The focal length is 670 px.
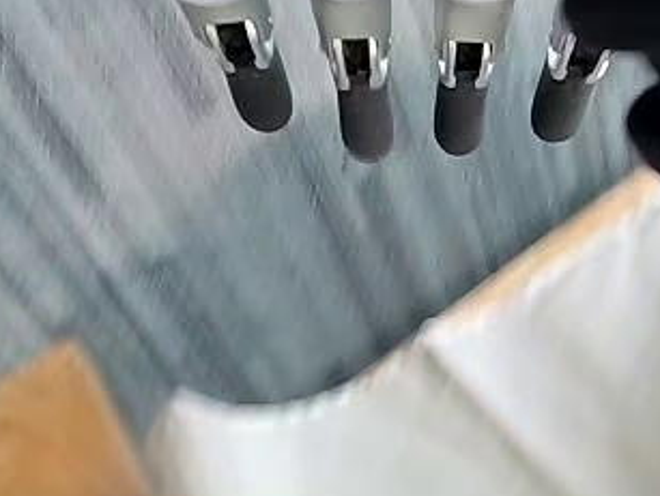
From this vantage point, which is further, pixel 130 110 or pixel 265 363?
pixel 265 363

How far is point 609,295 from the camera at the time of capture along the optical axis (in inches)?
14.08

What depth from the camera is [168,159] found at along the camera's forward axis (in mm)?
581

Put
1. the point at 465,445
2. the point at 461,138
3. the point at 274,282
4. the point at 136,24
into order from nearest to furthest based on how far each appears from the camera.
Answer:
the point at 461,138, the point at 465,445, the point at 136,24, the point at 274,282

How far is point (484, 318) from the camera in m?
0.369

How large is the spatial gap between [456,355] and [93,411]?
289 mm

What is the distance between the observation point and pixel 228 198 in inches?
23.94

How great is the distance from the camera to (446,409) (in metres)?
0.346

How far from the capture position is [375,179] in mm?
659

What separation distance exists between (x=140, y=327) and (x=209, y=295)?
6.3 cm

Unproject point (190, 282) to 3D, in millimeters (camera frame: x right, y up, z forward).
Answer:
(-122, -31, 614)

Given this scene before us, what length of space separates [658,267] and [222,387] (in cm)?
42.7

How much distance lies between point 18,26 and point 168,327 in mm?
263

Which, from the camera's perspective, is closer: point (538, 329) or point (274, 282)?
point (538, 329)

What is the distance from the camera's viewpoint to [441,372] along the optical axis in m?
0.358

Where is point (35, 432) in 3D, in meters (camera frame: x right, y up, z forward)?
(-0.202, -0.129, 0.494)

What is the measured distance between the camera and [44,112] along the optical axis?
54.0 cm

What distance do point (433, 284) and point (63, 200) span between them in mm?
367

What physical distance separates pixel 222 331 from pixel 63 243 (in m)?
0.156

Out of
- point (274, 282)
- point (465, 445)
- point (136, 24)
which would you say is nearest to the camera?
point (465, 445)

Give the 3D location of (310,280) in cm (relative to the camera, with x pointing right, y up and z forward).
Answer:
(-1.8, -3.2, 66.2)

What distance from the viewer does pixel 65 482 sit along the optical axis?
0.446m
